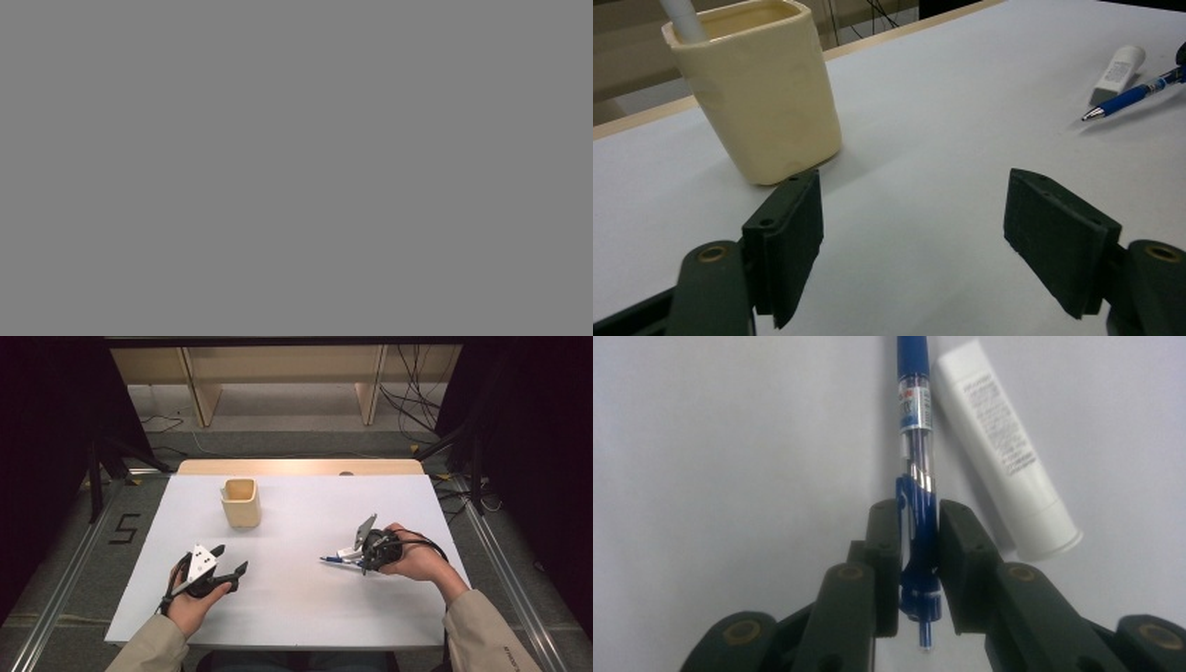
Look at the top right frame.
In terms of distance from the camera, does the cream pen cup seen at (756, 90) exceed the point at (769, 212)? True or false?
True.
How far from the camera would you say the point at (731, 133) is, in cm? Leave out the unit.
19.5
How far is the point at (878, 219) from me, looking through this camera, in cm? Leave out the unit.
20.2
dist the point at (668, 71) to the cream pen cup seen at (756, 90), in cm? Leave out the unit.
151.1
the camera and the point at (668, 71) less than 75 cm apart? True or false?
False.
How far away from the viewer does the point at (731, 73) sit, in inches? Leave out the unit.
6.7
